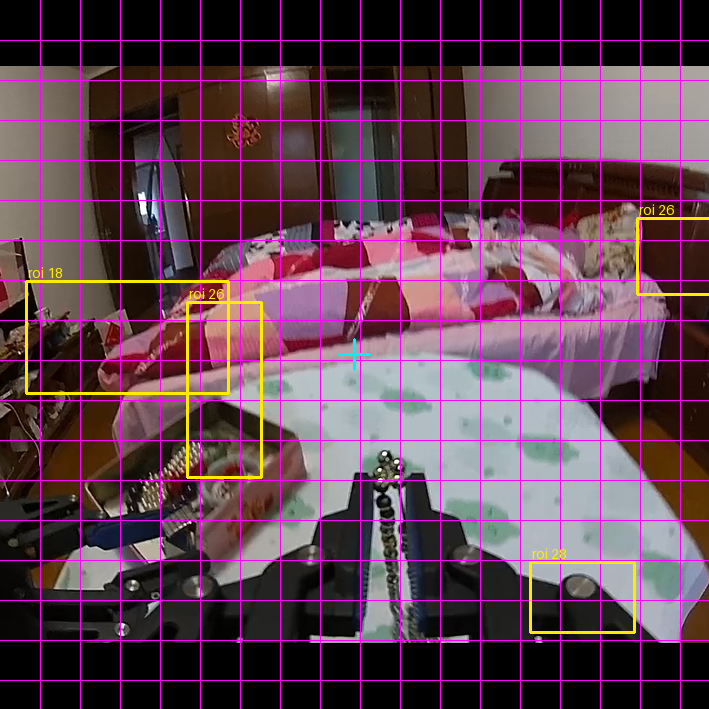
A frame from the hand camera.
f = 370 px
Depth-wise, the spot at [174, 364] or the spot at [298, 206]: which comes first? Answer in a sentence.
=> Pretty sure it's the spot at [174, 364].
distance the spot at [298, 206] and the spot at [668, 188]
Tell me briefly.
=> Somewhere around 290.4 cm.
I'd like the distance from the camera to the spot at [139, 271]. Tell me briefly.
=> Approximately 354.0 cm.
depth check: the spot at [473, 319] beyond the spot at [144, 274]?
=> Nope
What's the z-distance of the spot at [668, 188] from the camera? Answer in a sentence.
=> The depth is 105.9 cm.
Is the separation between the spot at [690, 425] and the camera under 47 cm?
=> Nope
